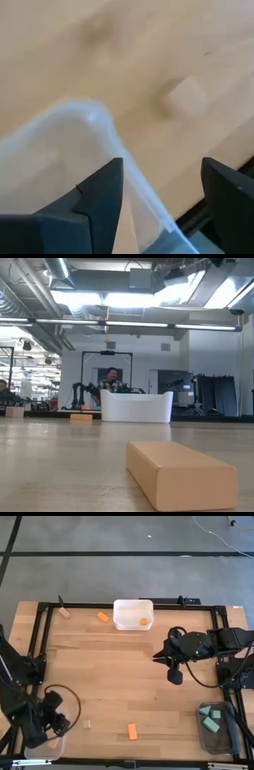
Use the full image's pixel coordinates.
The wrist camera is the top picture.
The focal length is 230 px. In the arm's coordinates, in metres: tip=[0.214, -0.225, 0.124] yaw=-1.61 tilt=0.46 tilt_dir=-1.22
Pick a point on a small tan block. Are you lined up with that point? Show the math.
Small tan block: pixel (184, 95)
Going straight down, the gripper lands at: (92, 127)
Error right in the picture ≈ 0.103 m
Error up in the picture ≈ 0.031 m
Picture right, in the arm's axes = (cos(yaw), sin(yaw)) = (cos(-1.61), sin(-1.61)) = (-0.039, -0.999)
Picture up, in the arm's axes = (-sin(yaw), cos(yaw)) = (0.999, -0.039)
Move = error right × picture right + error up × picture up = 0.103 × (-0.039, -0.999) + 0.031 × (0.999, -0.039) = (0.027, -0.104) m
Target = tip + move = (0.214, -0.225) + (0.027, -0.104) = (0.241, -0.329) m
Distance to move = √(0.027² + (-0.104)²) = 0.107 m
Lined up (within 0.02 m)? 0.107 ≥ 0.02, so no
